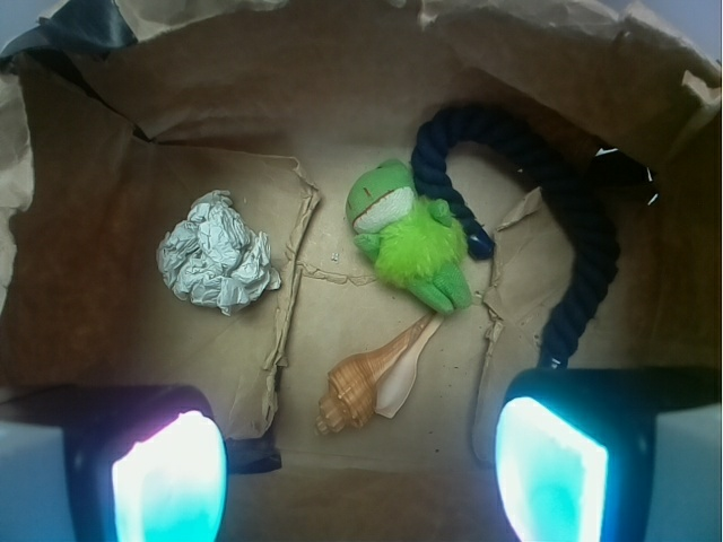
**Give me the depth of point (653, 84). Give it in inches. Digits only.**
4

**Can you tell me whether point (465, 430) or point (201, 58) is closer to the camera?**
point (201, 58)

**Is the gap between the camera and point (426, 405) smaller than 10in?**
Yes

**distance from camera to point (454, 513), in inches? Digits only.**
7

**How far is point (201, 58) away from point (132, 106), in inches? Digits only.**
2

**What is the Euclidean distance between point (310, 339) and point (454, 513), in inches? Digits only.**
4

